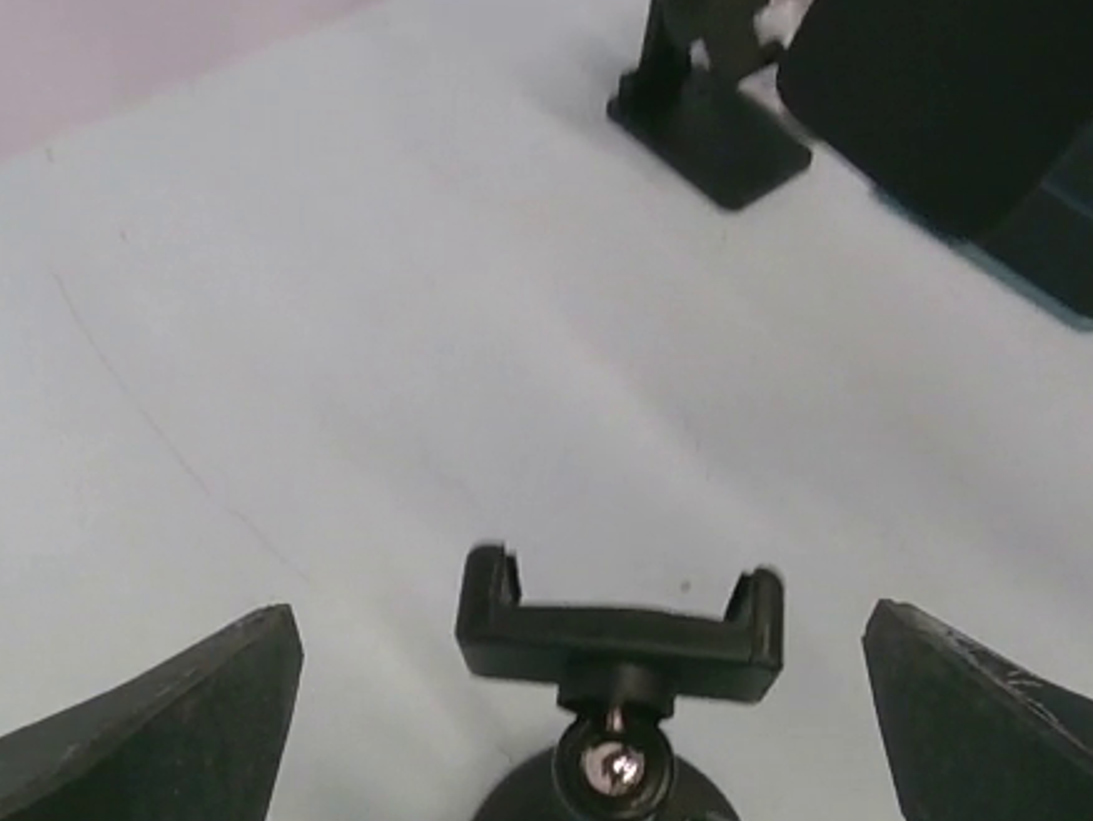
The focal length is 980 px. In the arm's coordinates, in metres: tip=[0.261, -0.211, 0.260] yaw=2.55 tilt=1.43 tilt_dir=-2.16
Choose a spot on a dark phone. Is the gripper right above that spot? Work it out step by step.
Dark phone: pixel (991, 6)
Spot straight below the gripper: (590, 746)
Gap right in the picture ~ 0.088 m
Gap up in the picture ~ 0.135 m
Picture right, in the arm's axes = (cos(yaw), sin(yaw)) = (cos(2.55), sin(2.55)) = (-0.830, 0.558)
Picture up, in the arm's axes = (-sin(yaw), cos(yaw)) = (-0.558, -0.830)
Move = gap right * picture right + gap up * picture up = 0.088 * (-0.830, 0.558) + 0.135 * (-0.558, -0.830) = (-0.148, -0.063) m
Goal = tip + move = (0.261, -0.211) + (-0.148, -0.063) = (0.113, -0.274) m
Length of the move = sqrt((-0.148)**2 + (-0.063)**2) = 0.161 m
Lined up (within 0.02 m)? 0.161 >= 0.02, so no
